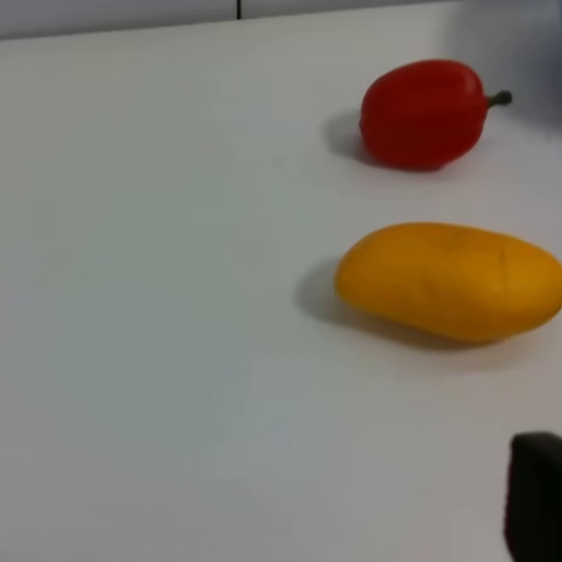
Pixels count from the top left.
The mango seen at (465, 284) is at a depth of 39.3 centimeters.
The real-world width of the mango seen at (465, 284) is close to 6.1 centimeters.
